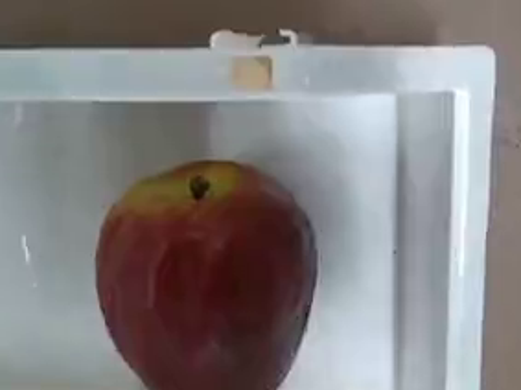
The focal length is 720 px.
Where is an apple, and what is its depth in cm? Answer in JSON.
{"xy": [205, 247], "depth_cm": 21.0}
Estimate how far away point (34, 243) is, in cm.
28.8
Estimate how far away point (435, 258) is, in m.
0.233
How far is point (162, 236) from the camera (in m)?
0.212
